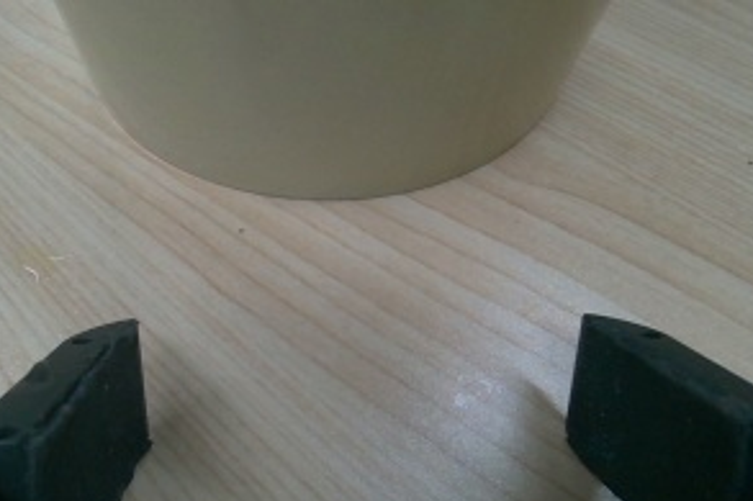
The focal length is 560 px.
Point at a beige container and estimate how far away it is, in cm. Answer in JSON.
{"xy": [350, 98], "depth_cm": 10.4}
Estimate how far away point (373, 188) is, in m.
0.126
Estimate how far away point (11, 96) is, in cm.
14.6
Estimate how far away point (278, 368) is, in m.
0.109
